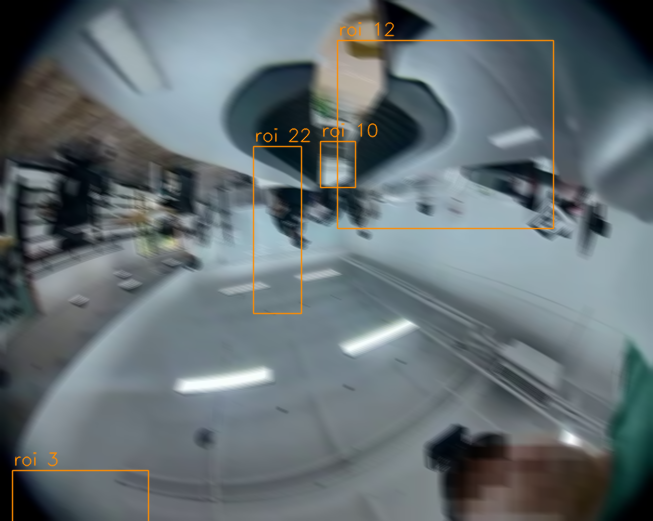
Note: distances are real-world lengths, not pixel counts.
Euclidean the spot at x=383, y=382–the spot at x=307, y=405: 125 cm
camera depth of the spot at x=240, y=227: 469 cm
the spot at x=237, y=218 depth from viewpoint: 459 cm
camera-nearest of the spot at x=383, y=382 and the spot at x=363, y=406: the spot at x=363, y=406
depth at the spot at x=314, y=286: 594 cm
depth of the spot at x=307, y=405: 192 cm
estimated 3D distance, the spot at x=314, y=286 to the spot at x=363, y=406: 440 cm
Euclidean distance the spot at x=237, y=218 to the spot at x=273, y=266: 191 cm
